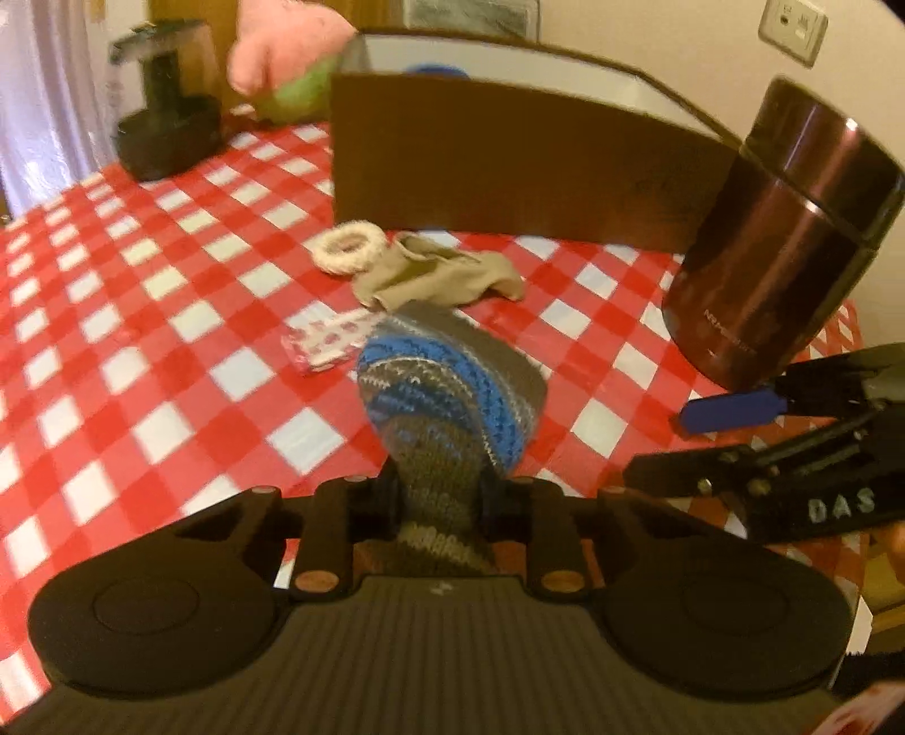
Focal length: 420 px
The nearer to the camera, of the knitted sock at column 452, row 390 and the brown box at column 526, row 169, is the knitted sock.
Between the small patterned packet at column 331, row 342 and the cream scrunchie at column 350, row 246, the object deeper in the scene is the cream scrunchie.
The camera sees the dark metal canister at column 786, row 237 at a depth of 160 mm.
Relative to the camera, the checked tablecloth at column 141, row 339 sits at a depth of 210 mm.
